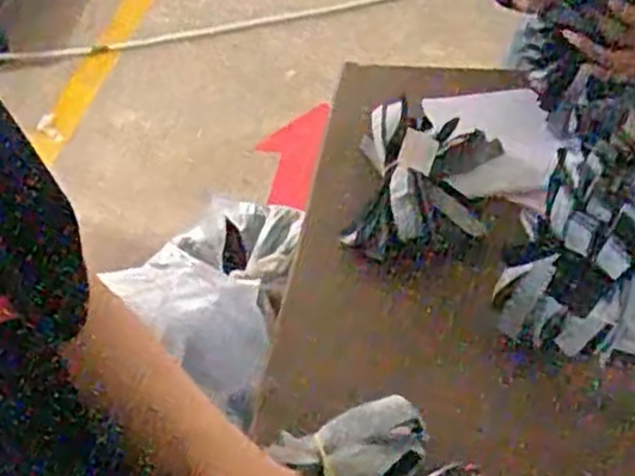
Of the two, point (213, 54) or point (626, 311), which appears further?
point (213, 54)

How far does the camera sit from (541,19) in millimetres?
898

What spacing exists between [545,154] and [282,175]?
149.6 centimetres

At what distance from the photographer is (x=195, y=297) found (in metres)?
0.741

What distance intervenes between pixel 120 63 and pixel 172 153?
1.054ft

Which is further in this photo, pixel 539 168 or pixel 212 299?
pixel 539 168

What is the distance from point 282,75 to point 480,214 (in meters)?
1.562

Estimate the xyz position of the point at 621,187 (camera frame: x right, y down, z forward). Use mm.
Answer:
(225, -38, 592)

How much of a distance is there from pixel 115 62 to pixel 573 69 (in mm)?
1848

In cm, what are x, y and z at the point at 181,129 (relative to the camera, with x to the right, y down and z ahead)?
(-40.2, -31.9, 236.9)

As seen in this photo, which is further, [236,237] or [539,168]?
[236,237]

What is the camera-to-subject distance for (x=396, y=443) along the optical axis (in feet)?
1.873

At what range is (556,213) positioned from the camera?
0.619m

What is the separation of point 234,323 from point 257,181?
153.7 centimetres

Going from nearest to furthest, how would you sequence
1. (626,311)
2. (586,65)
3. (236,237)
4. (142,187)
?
(626,311), (586,65), (236,237), (142,187)

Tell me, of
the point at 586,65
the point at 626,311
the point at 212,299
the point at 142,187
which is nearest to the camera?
the point at 626,311

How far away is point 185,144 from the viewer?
2.377 metres

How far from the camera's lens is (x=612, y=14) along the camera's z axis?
81.5 cm

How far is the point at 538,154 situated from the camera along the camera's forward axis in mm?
866

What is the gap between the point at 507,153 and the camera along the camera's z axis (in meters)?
0.889

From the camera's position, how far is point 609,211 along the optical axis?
58.6cm

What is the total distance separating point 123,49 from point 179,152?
0.355 m

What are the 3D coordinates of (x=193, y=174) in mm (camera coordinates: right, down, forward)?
(-361, -186, 2333)
